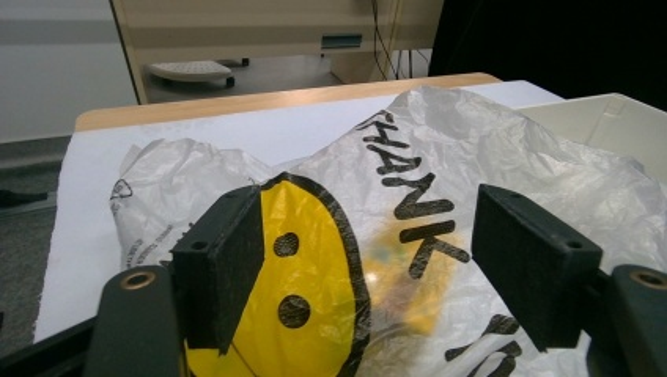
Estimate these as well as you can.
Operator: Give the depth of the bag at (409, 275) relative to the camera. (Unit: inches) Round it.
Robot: The distance from the camera to the bag at (409, 275) is 5 in.
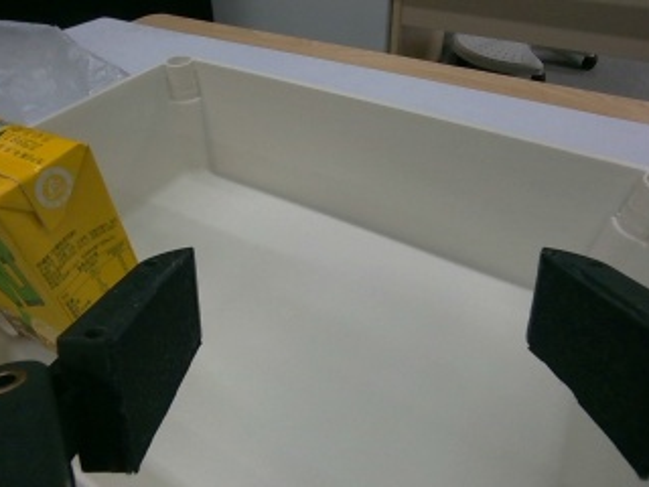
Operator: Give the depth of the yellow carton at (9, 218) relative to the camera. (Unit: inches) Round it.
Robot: The distance from the camera to the yellow carton at (9, 218) is 6 in.
